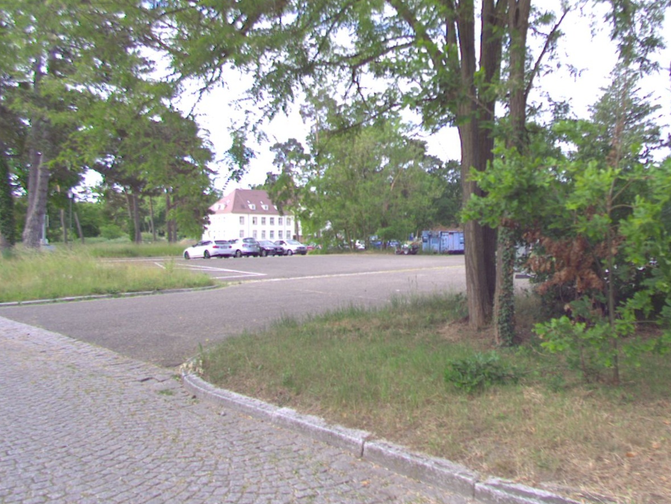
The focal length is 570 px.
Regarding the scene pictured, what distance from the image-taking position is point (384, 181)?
41997 millimetres

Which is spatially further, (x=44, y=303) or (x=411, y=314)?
(x=44, y=303)

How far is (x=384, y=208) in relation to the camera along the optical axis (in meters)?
43.8

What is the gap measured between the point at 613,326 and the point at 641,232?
4.09 metres

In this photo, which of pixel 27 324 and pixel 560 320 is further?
pixel 27 324

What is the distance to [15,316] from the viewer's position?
1296 cm

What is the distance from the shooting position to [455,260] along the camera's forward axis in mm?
37149

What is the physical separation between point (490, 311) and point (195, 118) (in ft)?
15.0

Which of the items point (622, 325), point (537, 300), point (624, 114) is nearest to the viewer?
point (624, 114)

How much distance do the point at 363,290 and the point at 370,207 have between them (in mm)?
24642

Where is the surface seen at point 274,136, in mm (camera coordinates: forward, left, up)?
(6608, 676, 1279)

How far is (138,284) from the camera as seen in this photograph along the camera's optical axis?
57.9 feet

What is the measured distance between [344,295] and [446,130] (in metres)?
6.31

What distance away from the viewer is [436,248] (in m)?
41.9

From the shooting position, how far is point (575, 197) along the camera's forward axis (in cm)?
409

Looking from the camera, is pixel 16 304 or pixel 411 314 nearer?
pixel 411 314

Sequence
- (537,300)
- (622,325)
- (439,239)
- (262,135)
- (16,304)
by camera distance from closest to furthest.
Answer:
(262,135)
(622,325)
(537,300)
(16,304)
(439,239)

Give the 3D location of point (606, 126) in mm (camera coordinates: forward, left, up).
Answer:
(4138, -2093, 939)

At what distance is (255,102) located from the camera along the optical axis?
644cm

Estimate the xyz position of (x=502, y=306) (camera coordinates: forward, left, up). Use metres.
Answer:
(6.54, -1.97, -0.62)

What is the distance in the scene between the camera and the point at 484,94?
13.8 feet

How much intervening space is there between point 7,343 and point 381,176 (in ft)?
124

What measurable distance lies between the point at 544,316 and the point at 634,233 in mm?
3985
